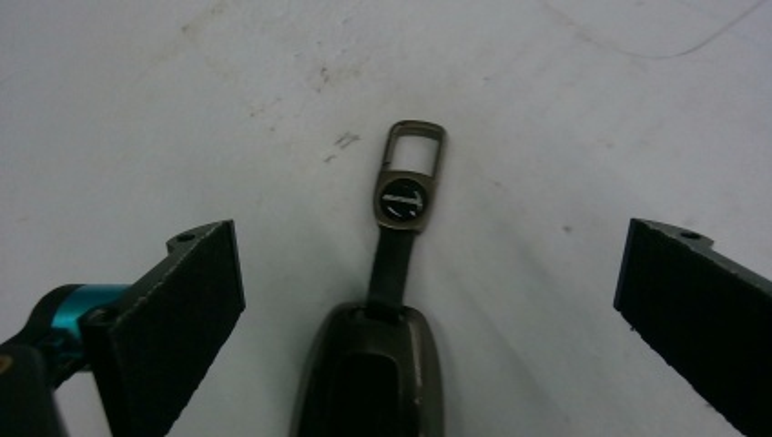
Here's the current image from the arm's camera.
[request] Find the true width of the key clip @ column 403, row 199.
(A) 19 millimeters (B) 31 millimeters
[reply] A
